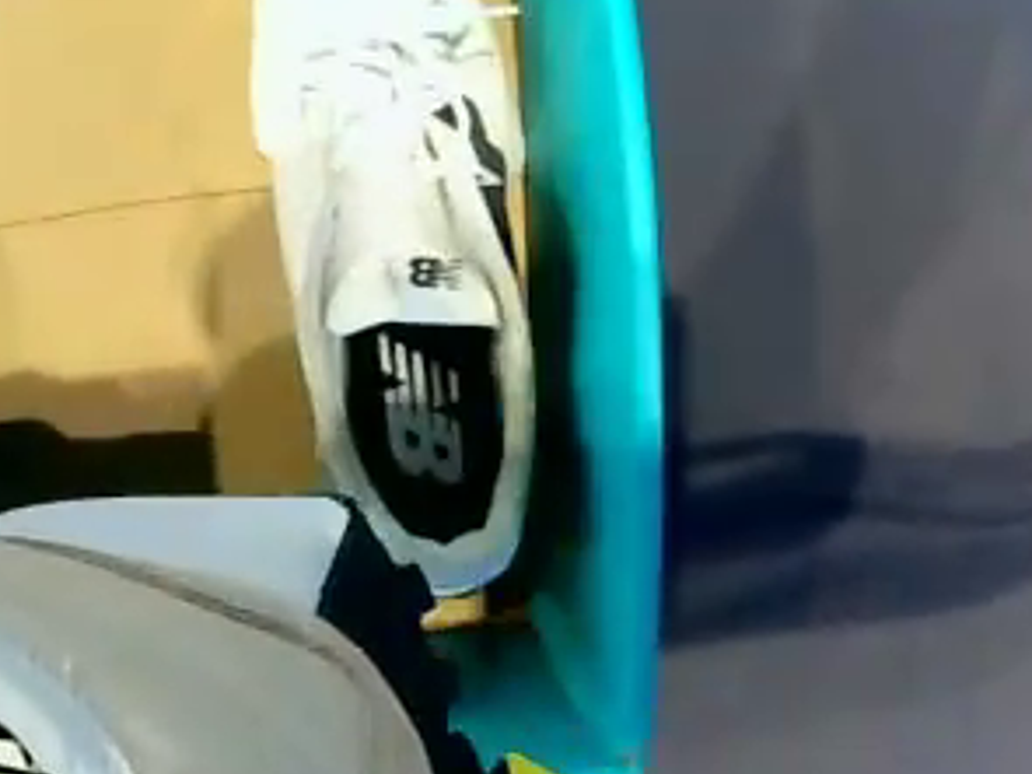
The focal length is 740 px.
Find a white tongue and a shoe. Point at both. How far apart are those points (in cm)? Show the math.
White tongue: at (421, 285), depth ≈ 21.6 cm
Shoe: at (390, 141), depth ≈ 22.2 cm
Offset across the image ≈ 5.2 cm
Depth offset = 22.2 − 21.6 = 0.6 cm
Distance = √(offset across the image² + depth offset²) = √(5.2² + 0.6²) = 5.2 cm
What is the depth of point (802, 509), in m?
0.361
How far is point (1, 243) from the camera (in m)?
0.303
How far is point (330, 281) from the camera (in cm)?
22.0
